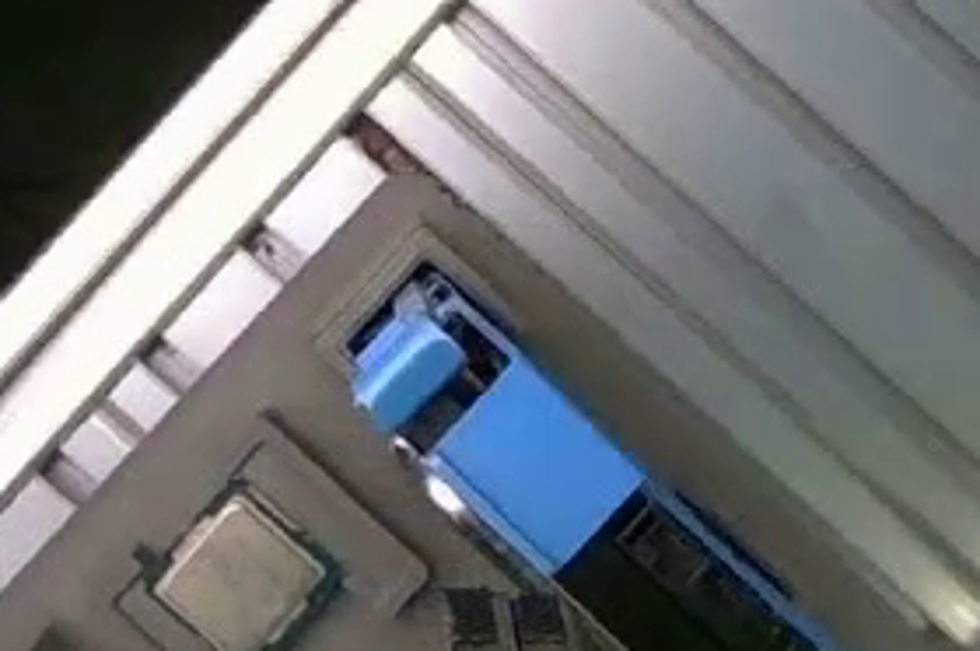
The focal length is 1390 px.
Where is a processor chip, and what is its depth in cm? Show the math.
Location: (243, 579)
Endpoints: (187, 533), (292, 626)
Span in the image = √((292 - 187)² + (626 - 533)²) = 140 px
True span ≈ 3.5 cm
Distance from the camera = focal length × true span / span in the image = 1390 × 3.5 / 140 = 34.8 cm
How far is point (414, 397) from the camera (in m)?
0.200
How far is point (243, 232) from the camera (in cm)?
36.6
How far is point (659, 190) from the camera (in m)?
0.370
